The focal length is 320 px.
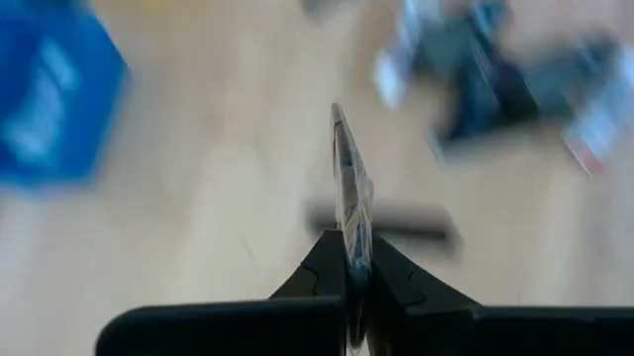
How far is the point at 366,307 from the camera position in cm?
8.2

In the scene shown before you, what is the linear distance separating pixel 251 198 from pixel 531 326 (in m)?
0.26

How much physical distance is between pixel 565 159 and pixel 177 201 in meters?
0.34

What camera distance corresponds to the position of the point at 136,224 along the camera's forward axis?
281mm

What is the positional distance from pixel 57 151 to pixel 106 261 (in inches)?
3.92

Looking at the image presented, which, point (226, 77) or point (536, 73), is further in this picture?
point (226, 77)

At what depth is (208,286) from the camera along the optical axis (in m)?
0.27

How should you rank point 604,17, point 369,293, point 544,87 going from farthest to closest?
point 604,17 → point 544,87 → point 369,293

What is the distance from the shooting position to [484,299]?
262mm

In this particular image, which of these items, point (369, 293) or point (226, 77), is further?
point (226, 77)

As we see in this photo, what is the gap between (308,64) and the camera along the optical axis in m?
0.30

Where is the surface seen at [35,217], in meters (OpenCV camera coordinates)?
(-0.256, 0.031, 0.285)

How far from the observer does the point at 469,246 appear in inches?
10.57

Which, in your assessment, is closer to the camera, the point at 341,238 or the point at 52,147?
the point at 341,238

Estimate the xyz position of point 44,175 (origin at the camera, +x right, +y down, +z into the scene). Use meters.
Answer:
(-0.220, -0.005, 0.254)

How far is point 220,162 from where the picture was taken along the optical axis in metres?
0.29

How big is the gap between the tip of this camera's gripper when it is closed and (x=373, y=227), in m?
0.17

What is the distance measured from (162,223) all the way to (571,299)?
34.9cm

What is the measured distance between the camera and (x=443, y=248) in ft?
0.88

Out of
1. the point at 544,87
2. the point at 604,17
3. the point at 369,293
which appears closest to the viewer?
the point at 369,293

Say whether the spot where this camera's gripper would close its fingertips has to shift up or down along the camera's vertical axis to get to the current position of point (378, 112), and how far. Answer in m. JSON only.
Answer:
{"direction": "up", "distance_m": 0.082}

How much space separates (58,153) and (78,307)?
0.13m

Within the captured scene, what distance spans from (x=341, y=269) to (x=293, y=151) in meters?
0.22

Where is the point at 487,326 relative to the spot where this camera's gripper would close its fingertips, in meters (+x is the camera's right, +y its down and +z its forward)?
(0.009, -0.003, -0.074)

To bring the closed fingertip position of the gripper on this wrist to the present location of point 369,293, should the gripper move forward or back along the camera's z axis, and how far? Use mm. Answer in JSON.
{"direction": "back", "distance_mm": 30}

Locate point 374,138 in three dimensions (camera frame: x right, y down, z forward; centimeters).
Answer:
(4.9, -3.8, 28.5)

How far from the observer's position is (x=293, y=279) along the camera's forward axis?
6.9cm
